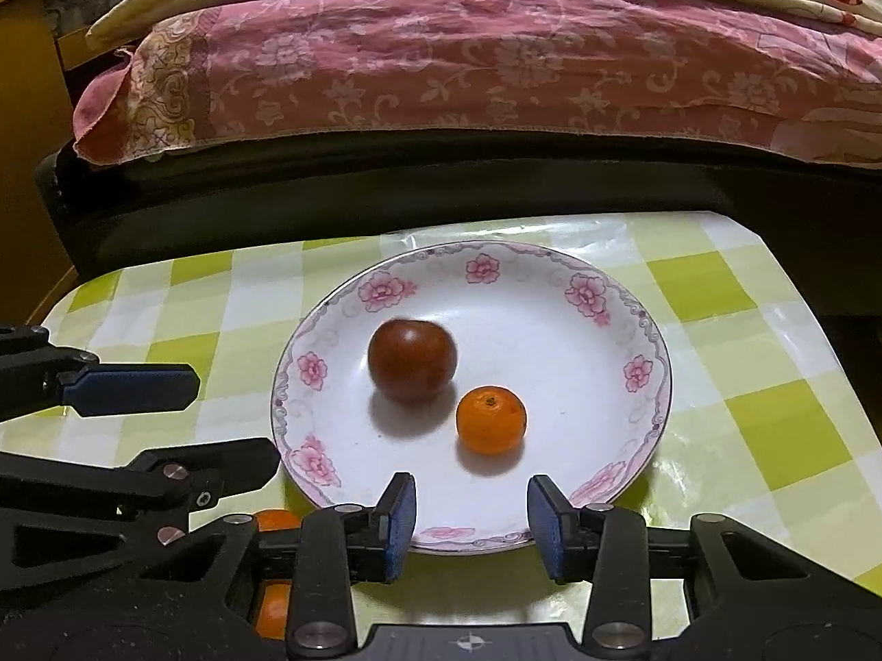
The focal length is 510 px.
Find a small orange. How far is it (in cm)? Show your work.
Position in the image: (491, 416)
Endpoints: (456, 420), (526, 420)
Size in the image = 526 − 456 = 70 px
Actual size ≈ 2.9 cm
Distance from the camera = focal length × actual size ÷ size in the image = 510 × 2.9 ÷ 70 = 21.1 cm
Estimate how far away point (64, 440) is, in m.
0.236
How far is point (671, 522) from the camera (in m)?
0.196
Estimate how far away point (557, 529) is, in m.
0.106
